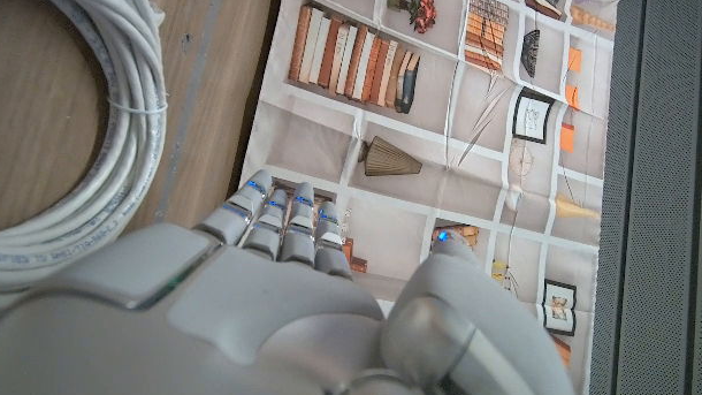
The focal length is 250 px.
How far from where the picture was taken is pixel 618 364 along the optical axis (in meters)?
1.06

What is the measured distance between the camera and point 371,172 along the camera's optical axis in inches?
20.57

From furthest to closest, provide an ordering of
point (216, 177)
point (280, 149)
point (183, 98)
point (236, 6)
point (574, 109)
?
point (574, 109), point (280, 149), point (216, 177), point (236, 6), point (183, 98)

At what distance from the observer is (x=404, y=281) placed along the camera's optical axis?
511mm

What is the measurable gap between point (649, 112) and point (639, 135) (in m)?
0.10

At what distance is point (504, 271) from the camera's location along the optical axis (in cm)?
58.1

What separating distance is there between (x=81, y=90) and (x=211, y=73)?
0.17 m

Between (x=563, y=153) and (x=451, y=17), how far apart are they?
403 mm

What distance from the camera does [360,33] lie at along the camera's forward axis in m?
0.51

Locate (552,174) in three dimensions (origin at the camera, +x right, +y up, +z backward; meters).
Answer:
(0.483, 0.051, -0.619)

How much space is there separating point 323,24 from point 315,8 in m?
0.03

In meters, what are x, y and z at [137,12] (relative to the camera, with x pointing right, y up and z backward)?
(-0.107, 0.086, -0.127)

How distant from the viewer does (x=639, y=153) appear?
116.3cm

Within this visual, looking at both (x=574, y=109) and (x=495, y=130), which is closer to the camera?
(x=495, y=130)

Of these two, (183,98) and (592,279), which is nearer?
(183,98)

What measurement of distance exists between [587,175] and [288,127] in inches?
28.70

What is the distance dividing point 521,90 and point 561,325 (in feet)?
1.69

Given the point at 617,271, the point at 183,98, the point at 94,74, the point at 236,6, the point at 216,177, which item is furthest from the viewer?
the point at 617,271

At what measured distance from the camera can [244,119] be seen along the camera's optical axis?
1.488 feet

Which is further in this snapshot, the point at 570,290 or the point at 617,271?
the point at 617,271

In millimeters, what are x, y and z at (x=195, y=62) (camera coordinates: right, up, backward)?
(-150, 119, -244)

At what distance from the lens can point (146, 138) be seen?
15.5 cm

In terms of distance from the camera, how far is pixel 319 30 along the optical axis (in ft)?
1.61
